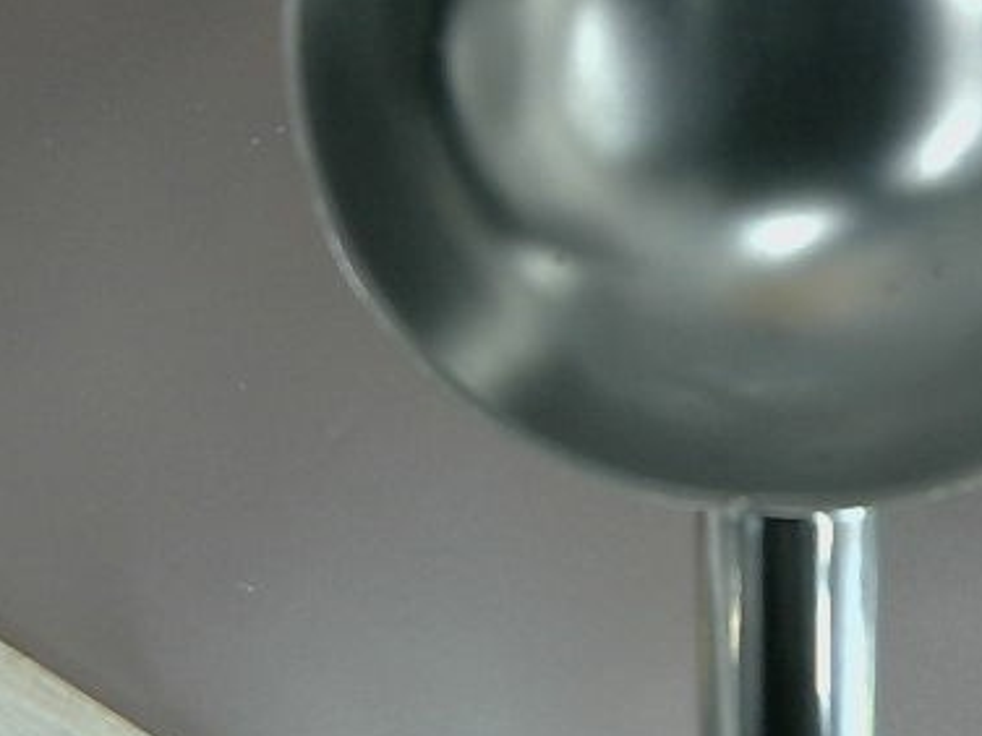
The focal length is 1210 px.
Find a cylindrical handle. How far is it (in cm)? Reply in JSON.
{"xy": [784, 580], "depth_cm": 12.1}
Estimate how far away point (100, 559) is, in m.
0.419
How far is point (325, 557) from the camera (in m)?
0.421
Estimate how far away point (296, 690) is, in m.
0.461
